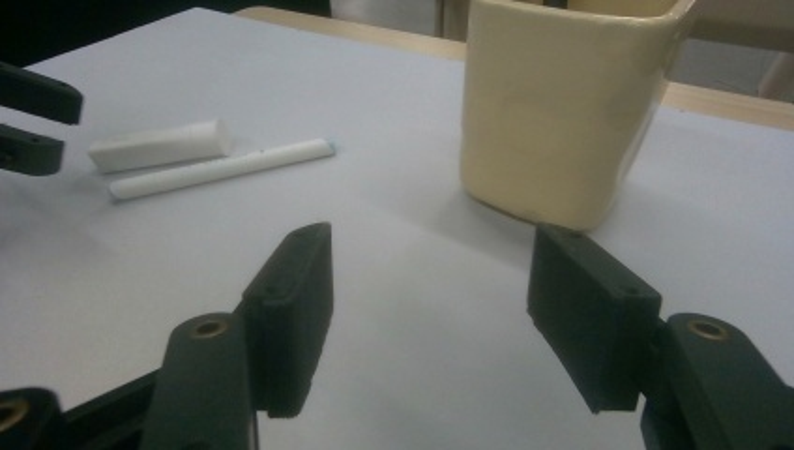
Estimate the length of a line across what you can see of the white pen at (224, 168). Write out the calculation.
True size ~ 14.4 cm
Edge pixels: (112, 192), (334, 146)
Apparent size = sqrt((334 - 112)**2 + (192 - 146)**2) = 227 px
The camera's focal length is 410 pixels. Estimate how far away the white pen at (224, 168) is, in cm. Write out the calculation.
Depth = focal length * true size / apparent size = 410 * 14.4 / 227 = 26.0 cm
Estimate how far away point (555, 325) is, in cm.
8.8
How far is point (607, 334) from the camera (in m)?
0.071
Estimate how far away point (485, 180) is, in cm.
22.4
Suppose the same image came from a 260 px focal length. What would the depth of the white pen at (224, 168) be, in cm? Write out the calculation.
Depth = focal length * true size / apparent size = 260 * 14.4 / 227 = 16.5 cm
